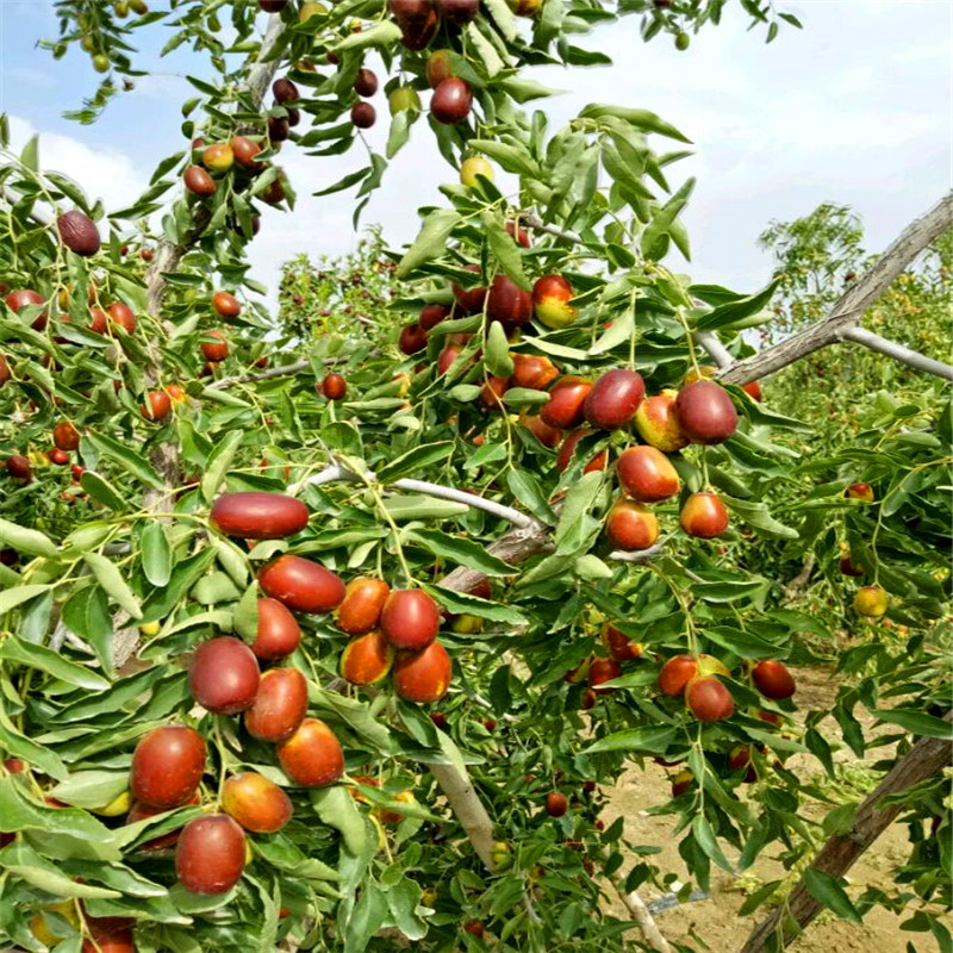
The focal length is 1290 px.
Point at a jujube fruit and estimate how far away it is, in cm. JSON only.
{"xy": [259, 515], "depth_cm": 53.2}
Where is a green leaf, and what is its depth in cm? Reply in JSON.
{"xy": [634, 119], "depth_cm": 63.7}
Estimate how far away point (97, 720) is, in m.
0.533
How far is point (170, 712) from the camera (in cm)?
54.1
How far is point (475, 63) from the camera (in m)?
0.718
